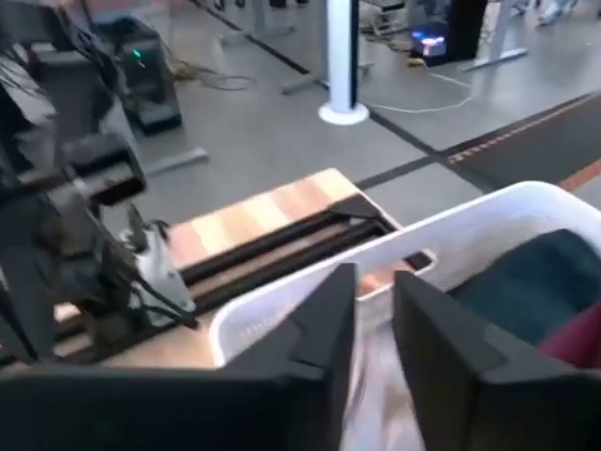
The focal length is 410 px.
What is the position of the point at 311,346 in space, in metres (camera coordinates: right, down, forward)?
(0.002, 0.019, 0.065)

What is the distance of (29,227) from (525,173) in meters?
1.849

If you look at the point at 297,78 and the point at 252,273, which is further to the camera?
the point at 297,78

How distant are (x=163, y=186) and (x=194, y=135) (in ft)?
1.478

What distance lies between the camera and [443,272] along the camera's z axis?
1.079ft

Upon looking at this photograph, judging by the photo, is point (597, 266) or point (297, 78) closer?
point (597, 266)

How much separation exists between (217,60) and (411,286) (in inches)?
127.19

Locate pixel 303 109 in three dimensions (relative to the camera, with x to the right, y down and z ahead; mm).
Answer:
(23, -662, 2339)

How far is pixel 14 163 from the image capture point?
0.240m

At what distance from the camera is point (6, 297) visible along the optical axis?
0.225 m

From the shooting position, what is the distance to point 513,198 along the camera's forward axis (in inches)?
12.72

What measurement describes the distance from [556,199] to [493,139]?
1799 millimetres

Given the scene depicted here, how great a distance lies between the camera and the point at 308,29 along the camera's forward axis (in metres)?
3.354

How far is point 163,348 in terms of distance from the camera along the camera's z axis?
0.495 metres

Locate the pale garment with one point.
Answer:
[372,377]

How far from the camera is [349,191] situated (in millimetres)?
671

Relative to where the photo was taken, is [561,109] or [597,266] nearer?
[597,266]

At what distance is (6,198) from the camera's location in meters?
0.228
